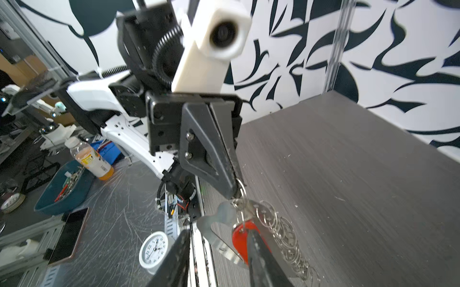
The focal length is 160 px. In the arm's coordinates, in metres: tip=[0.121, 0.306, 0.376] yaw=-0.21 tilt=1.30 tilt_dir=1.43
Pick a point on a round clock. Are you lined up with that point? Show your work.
Round clock: at (157, 244)
Going straight down, the gripper lands: below the image
Gap right in the image: about -0.244 m
Gap up in the image: about 0.113 m
Image right, in the arm's axes = (cos(yaw), sin(yaw)) = (cos(-0.21), sin(-0.21)) = (0.978, -0.208)
Image up, in the arm's axes = (-sin(yaw), cos(yaw)) = (0.208, 0.978)
Move = gap right * image right + gap up * image up = -0.244 * (0.978, -0.208) + 0.113 * (0.208, 0.978) = (-0.215, 0.161) m
Target = tip + move = (0.121, 0.306) + (-0.215, 0.161) = (-0.094, 0.467) m
Distance to move = sqrt((-0.215)^2 + 0.161^2) = 0.269 m
Lined up (within 0.02 m)? 0.269 >= 0.02, so no
